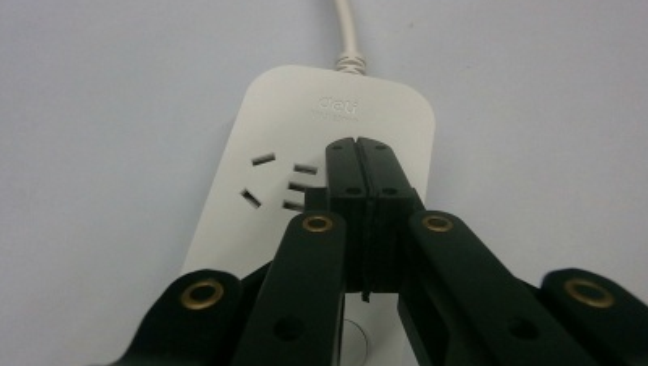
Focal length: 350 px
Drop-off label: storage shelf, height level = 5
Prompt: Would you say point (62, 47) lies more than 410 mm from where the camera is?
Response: No.

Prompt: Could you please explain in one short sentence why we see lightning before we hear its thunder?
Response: Light travels much faster than sound, so the flash reaches us first.

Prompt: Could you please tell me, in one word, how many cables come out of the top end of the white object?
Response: One

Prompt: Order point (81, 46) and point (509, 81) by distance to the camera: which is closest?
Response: Point (509, 81).

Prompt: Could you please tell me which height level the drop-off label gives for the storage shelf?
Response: The label gives height level 5.

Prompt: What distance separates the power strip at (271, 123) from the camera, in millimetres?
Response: About 123 mm.

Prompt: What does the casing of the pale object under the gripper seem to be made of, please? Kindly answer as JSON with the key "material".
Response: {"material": "plastic"}

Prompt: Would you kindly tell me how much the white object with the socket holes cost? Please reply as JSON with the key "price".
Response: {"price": "can't tell from the photo"}

